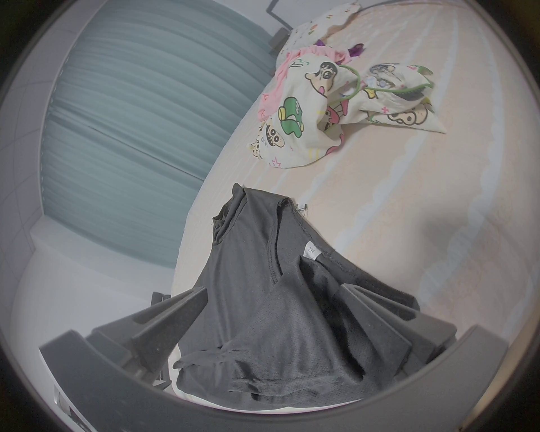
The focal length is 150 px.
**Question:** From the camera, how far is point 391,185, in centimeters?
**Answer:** roughly 10.4 cm

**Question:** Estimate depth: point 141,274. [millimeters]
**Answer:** roughly 1664 mm

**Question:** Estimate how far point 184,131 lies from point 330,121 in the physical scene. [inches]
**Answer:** roughly 60.9 in

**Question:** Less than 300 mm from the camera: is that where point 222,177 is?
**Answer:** no

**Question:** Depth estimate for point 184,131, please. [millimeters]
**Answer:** roughly 1175 mm

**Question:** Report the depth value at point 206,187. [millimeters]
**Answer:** roughly 943 mm

